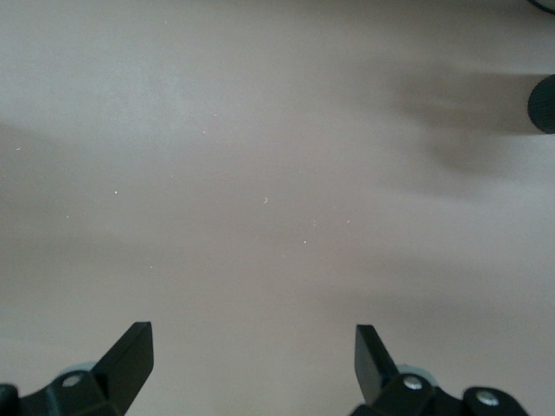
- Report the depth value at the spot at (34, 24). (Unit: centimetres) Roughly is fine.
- 58 centimetres.
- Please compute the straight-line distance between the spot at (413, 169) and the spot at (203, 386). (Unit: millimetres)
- 562 millimetres.
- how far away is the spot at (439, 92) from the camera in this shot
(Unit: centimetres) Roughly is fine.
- 56 centimetres.
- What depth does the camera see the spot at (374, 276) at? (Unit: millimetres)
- 615 millimetres.
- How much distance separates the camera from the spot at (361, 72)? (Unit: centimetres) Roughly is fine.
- 57 centimetres.
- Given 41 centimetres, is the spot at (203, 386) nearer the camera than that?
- No.
